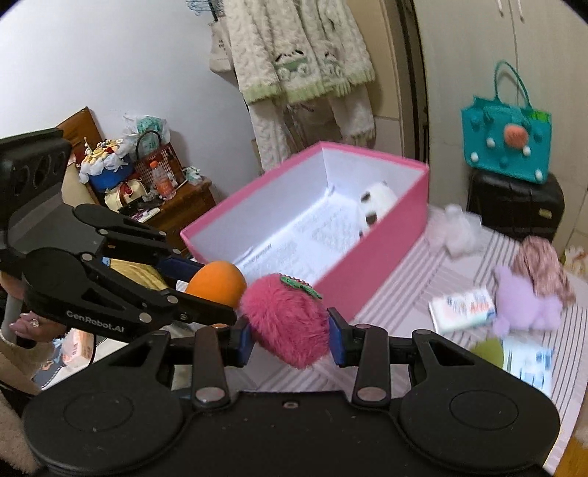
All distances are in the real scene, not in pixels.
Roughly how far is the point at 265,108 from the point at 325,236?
2.167 feet

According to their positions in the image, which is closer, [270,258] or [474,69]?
[270,258]

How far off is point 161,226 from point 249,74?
65.6cm

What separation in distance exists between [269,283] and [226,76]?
1.47m

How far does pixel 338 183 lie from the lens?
0.47m

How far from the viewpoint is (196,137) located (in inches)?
50.44

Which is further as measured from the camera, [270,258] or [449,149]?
[449,149]

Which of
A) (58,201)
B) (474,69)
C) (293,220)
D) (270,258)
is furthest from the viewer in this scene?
(474,69)

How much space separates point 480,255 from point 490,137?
1.739ft

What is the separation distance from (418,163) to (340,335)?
0.30 meters

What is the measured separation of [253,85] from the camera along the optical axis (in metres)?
0.74

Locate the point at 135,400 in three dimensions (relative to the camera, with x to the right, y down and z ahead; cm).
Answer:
(-3.8, 3.6, 5.2)

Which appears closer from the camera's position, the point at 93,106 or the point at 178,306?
the point at 178,306

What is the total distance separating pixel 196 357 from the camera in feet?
0.27

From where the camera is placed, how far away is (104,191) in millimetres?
939

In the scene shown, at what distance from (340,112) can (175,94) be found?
2.635 feet

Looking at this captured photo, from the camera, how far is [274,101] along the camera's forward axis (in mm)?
855

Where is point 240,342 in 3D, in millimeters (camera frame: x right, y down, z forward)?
(-20, 37, 108)

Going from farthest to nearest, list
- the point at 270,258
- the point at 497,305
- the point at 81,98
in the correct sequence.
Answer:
the point at 81,98
the point at 270,258
the point at 497,305

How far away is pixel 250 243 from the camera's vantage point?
42.2cm

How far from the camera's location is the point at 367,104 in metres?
1.06

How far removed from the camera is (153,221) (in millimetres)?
974

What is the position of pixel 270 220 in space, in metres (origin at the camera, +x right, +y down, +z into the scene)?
(-0.030, -0.052, 0.432)
